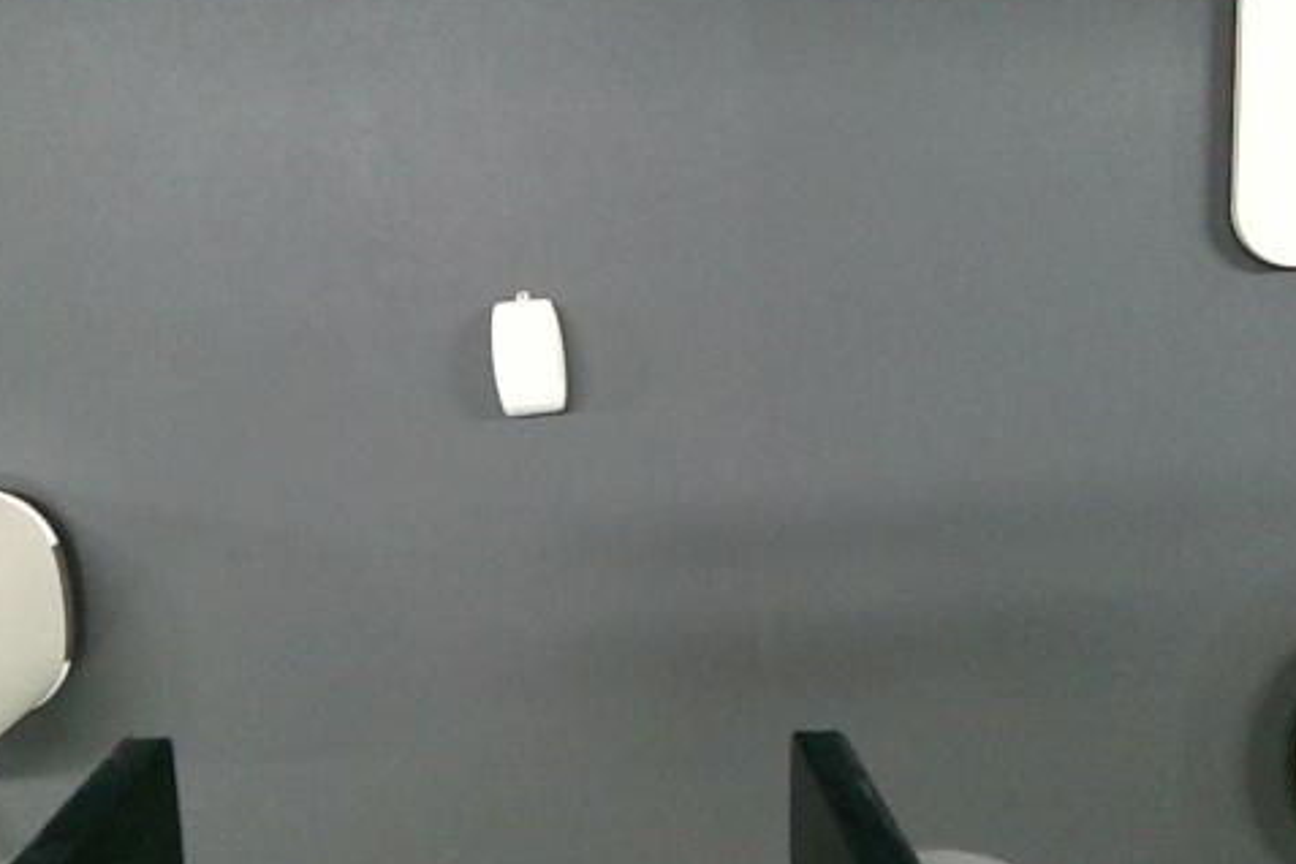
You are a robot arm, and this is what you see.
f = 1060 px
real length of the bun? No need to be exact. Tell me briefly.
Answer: At full length, the bun measures close to 68 mm.
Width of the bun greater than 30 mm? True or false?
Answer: true
